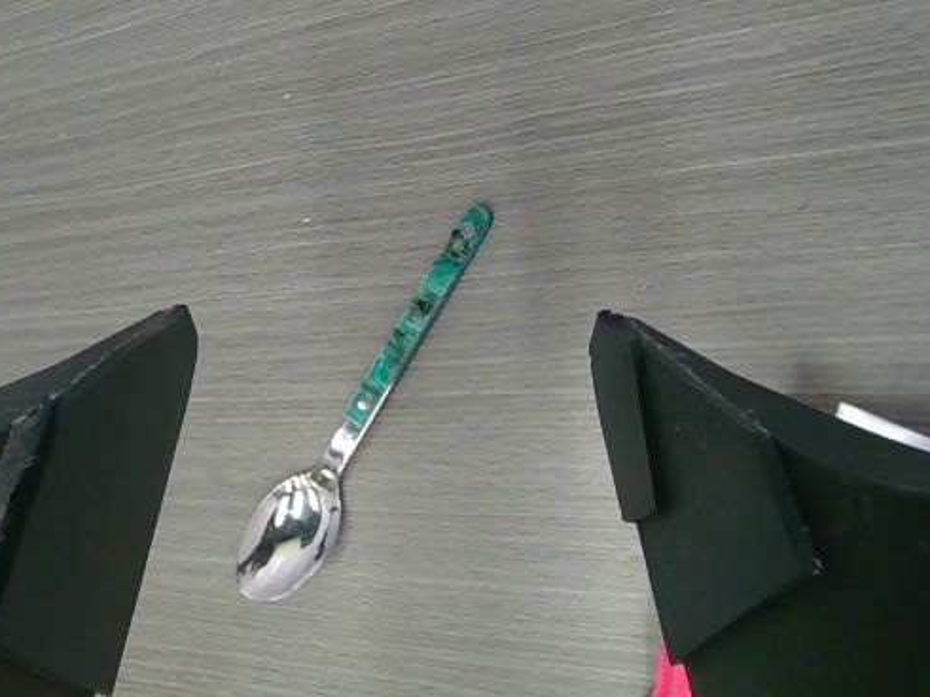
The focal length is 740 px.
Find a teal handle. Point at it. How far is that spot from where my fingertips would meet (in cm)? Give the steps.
Where the fingertips would meet: at (392, 331), depth ~ 14.9 cm
Teal handle: at (468, 233), depth ~ 32.8 cm
Ahead = object depth - fingertip depth = 32.8 - 14.9 = 17.9 cm
Right of the fingertips ~ 3.0 cm
Down from the fingertips ~ -2.1 cm
Distance = sqrt(ahead**2 + right**2 + down**2) = sqrt(17.9**2 + 3.0**2 + (-2.1)**2) = 18.3 cm
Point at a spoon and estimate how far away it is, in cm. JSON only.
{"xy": [286, 544], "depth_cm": 33.4}
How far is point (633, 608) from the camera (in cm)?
30.2
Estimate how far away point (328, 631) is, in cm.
35.6
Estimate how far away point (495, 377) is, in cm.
32.8
